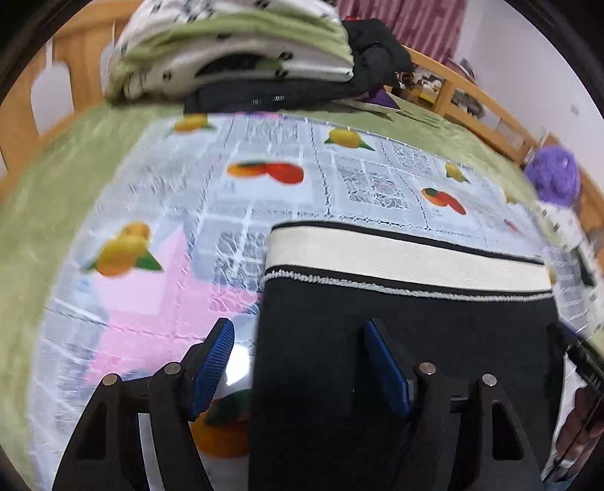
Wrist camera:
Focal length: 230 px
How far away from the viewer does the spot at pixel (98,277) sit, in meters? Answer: 0.150
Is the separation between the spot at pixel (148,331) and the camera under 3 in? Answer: No.
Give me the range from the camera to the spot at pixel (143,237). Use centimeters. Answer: 18.2
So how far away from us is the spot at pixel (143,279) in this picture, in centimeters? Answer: 16.0
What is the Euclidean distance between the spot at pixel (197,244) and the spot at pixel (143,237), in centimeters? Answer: 5.8
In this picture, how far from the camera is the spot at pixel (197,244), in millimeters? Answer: 188
